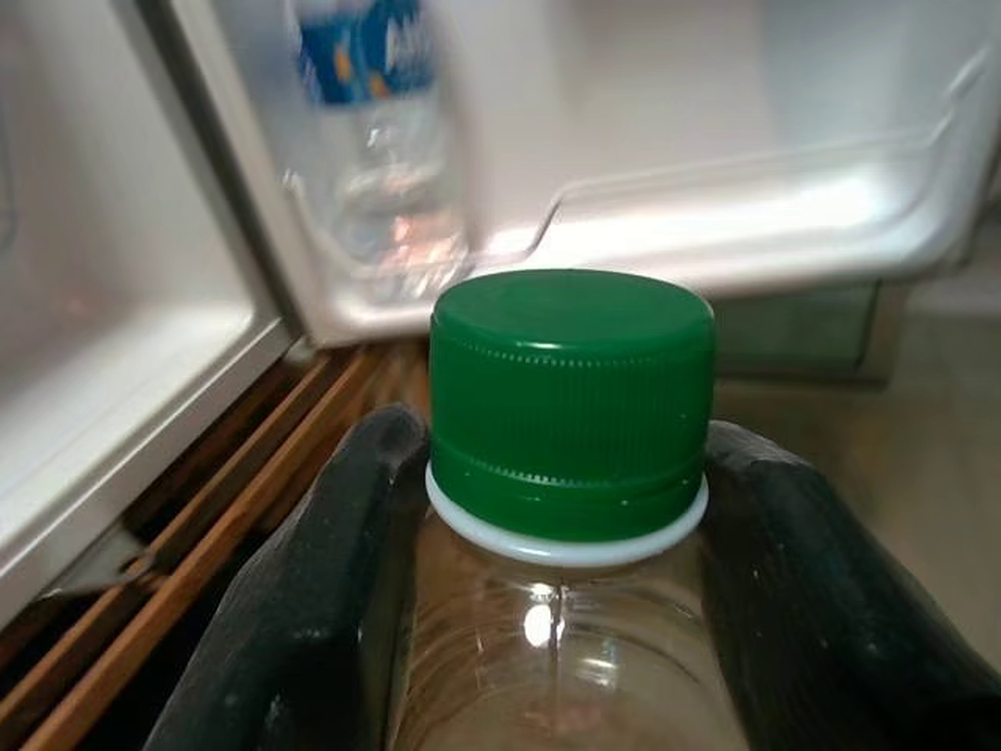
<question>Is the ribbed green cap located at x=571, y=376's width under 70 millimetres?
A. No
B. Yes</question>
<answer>B</answer>
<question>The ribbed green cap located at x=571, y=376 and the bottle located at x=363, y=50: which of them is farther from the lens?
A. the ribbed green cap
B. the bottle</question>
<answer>B</answer>
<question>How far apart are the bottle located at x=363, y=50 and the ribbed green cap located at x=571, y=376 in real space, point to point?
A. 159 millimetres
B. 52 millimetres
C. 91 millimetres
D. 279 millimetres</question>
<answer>D</answer>
